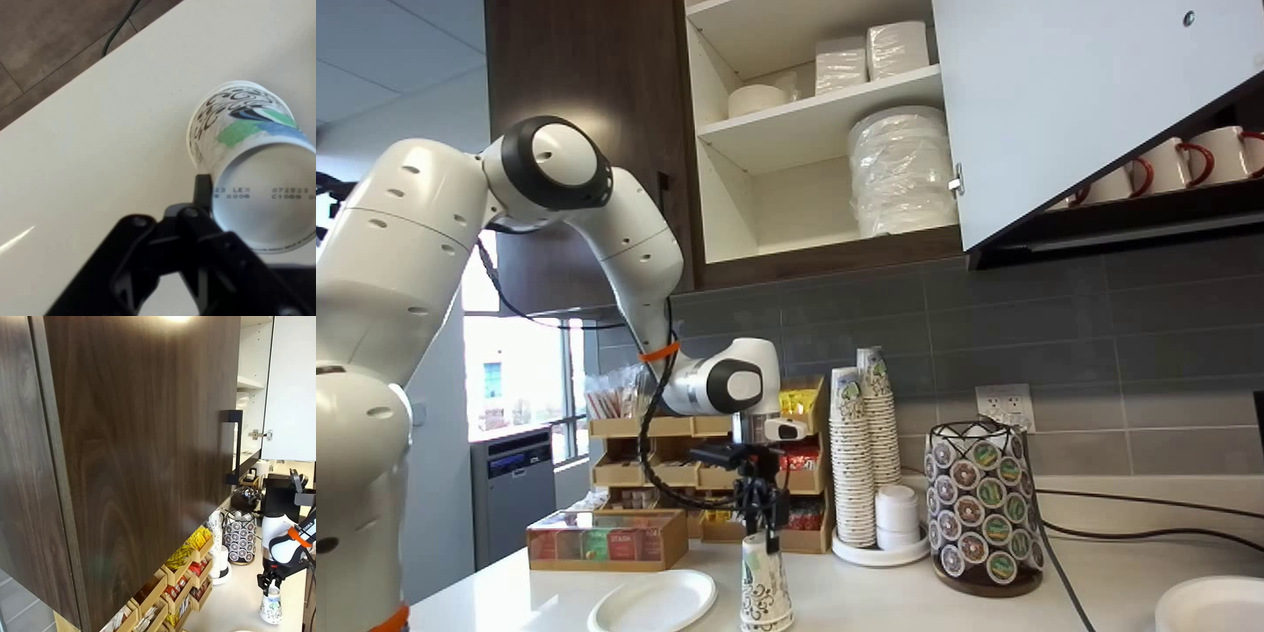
The counter at pixel (101,144) sits 31 cm from the camera.
As far as I can tell, the point at (64,118) is 31 cm from the camera.
As far as I can tell, the point at (247,62) is 27 cm from the camera.
The counter at pixel (101,144) and the point at (199,114) sit about 11 cm from each other.
The depth at the point at (37,117) is 32 cm.
Of the point at (33,17) and the point at (220,225), the one nearer the lens is the point at (220,225).
The estimated depth of the point at (201,210) from the camera is 12 cm.
